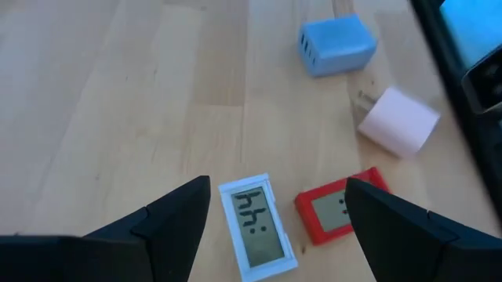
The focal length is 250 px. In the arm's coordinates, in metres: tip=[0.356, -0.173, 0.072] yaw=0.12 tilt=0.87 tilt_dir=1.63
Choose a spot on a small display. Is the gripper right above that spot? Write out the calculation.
Small display: pixel (257, 227)
Spot straight below the gripper: (260, 225)
Offset right in the picture ≈ -0.002 m
Offset up in the picture ≈ -0.001 m
Picture right, in the arm's axes = (cos(yaw), sin(yaw)) = (cos(0.12), sin(0.12)) = (0.993, 0.120)
Picture up, in the arm's axes = (-sin(yaw), cos(yaw)) = (-0.120, 0.993)
Move = offset right × picture right + offset up × picture up = -0.002 × (0.993, 0.120) + (-0.001) × (-0.120, 0.993) = (-0.002, -0.001) m
Goal = tip + move = (0.356, -0.173) + (-0.002, -0.001) = (0.354, -0.174) m
Distance to move = √((-0.002)² + (-0.001)²) = 0.002 m
Lined up (within 0.02 m)? 0.002 < 0.02, so yes
